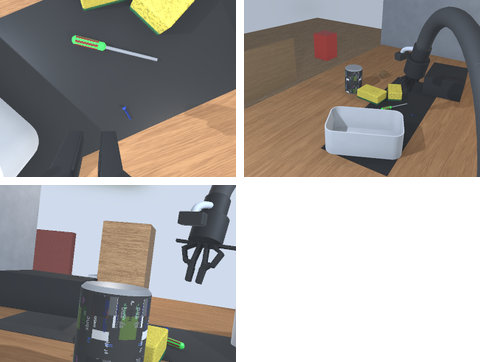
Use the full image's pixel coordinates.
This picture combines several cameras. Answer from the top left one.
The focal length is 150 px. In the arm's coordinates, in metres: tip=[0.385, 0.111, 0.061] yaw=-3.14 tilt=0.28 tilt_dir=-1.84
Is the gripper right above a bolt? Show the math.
Bolt: pixel (126, 111)
Where the gripper would land: (94, 106)
Error right in the picture: about 0.044 m
Error up in the picture: about -0.006 m
Picture right, in the arm's axes = (cos(yaw), sin(yaw)) = (cos(-3.14), sin(-3.14)) = (-1.000, -0.002)
Picture up, in the arm's axes = (-sin(yaw), cos(yaw)) = (0.002, -1.000)
Move = error right * picture right + error up * picture up = 0.044 * (-1.000, -0.002) + (-0.006) * (0.002, -1.000) = (-0.044, 0.006) m
Target = tip + move = (0.385, 0.111) + (-0.044, 0.006) = (0.341, 0.117) m
Distance to move = sqrt((-0.044)^2 + 0.006^2) = 0.044 m
Lined up (within 0.02 m)? 0.044 >= 0.02, so no
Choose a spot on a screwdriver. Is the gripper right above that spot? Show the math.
Screwdriver: pixel (102, 47)
Where the gripper would land: (94, 106)
Error right in the picture: about 0.011 m
Error up in the picture: about 0.081 m
Picture right, in the arm's axes = (cos(yaw), sin(yaw)) = (cos(-3.14), sin(-3.14)) = (-1.000, -0.002)
Picture up, in the arm's axes = (-sin(yaw), cos(yaw)) = (0.002, -1.000)
Move = error right * picture right + error up * picture up = 0.011 * (-1.000, -0.002) + 0.081 * (0.002, -1.000) = (-0.011, -0.081) m
Target = tip + move = (0.385, 0.111) + (-0.011, -0.081) = (0.374, 0.030) m
Distance to move = sqrt((-0.011)^2 + (-0.081)^2) = 0.082 m
Lined up (within 0.02 m)? 0.082 >= 0.02, so no
